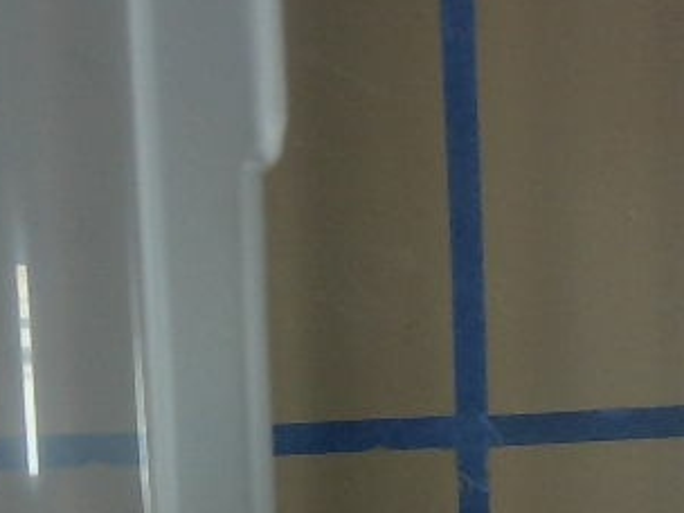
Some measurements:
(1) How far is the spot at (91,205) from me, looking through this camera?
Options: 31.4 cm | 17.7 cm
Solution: 31.4 cm
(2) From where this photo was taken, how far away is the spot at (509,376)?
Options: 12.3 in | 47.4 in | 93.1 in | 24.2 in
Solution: 12.3 in
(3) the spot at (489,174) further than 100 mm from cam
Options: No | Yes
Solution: Yes
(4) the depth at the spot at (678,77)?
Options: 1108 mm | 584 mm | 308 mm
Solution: 308 mm
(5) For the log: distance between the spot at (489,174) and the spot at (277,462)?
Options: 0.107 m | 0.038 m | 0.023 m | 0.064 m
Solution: 0.107 m
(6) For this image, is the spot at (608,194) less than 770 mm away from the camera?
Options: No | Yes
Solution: Yes
